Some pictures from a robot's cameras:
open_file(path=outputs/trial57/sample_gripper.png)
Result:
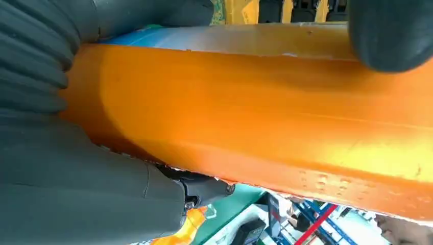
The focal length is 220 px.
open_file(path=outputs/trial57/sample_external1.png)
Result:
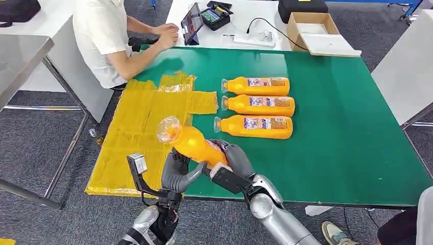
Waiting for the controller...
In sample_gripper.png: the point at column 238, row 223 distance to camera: 65.1 centimeters
